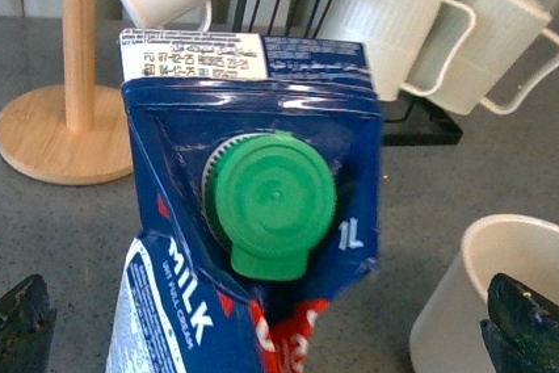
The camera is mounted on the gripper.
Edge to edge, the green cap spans 30 mm.
